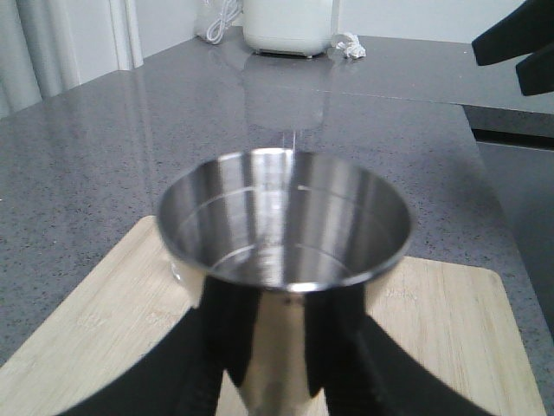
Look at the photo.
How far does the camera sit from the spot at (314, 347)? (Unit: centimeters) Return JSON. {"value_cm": 7.4}
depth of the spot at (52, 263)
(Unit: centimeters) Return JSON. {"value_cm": 32.9}
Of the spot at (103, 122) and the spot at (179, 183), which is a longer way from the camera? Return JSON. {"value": "spot at (103, 122)"}
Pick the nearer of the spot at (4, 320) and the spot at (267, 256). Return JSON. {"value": "spot at (267, 256)"}
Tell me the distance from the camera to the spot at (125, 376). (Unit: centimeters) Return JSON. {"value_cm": 7.0}
